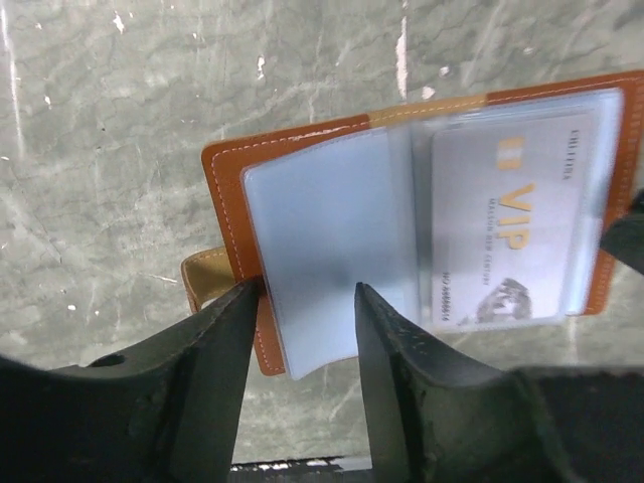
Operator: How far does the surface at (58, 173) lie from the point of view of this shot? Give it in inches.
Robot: 5.8 in
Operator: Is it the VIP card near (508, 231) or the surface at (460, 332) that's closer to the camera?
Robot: The VIP card near (508, 231)
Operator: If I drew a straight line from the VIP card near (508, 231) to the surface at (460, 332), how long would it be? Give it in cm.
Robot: 6.0 cm
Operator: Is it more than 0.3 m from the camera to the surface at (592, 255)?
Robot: No
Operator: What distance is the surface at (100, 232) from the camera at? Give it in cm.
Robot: 16.0 cm
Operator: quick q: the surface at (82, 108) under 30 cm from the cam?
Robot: Yes
